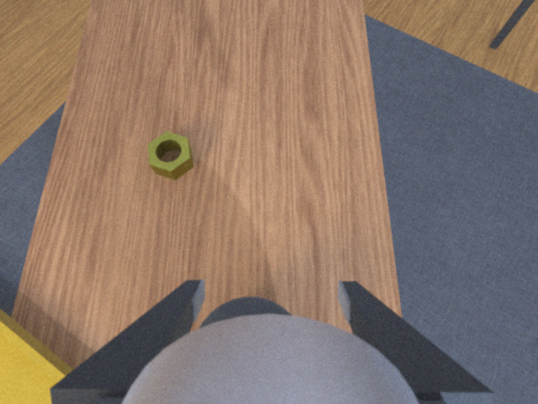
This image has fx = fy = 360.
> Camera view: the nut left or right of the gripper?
Going by the photo, left.
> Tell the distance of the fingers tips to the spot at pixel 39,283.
I'd put it at 0.193 m.
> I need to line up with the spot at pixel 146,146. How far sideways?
Close to 0.107 m left.
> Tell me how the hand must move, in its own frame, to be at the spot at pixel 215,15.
To get to the spot at pixel 215,15: 0.057 m left, 0.187 m up and 0.230 m forward.
